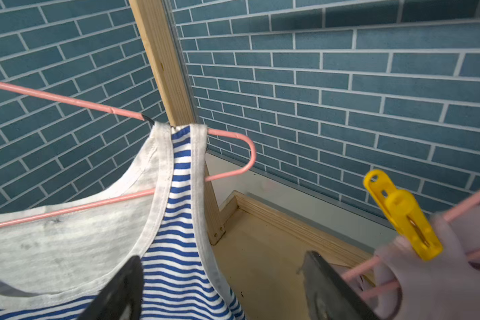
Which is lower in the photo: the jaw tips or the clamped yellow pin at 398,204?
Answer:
the jaw tips
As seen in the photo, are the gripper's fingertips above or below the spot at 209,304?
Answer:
above
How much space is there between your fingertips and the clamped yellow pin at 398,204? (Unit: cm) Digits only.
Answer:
9.1
